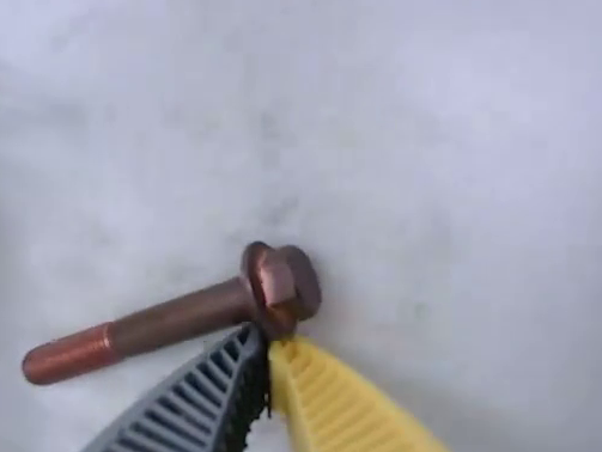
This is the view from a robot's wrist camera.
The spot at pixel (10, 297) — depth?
13.6 cm
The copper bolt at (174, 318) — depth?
12.7 cm
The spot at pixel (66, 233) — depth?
12.9 cm
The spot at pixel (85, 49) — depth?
11.6 cm
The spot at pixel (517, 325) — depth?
12.2 cm
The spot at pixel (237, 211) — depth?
12.2 cm
